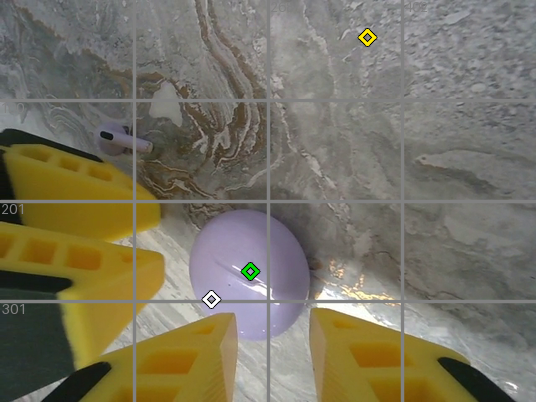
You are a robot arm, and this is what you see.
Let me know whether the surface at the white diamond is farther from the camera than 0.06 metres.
yep
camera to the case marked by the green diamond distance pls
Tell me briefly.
Looks like 0.107 metres.
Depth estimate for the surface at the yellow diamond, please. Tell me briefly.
The depth is 0.102 metres.
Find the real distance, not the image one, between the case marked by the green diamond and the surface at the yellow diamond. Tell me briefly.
It's about 0.083 metres.
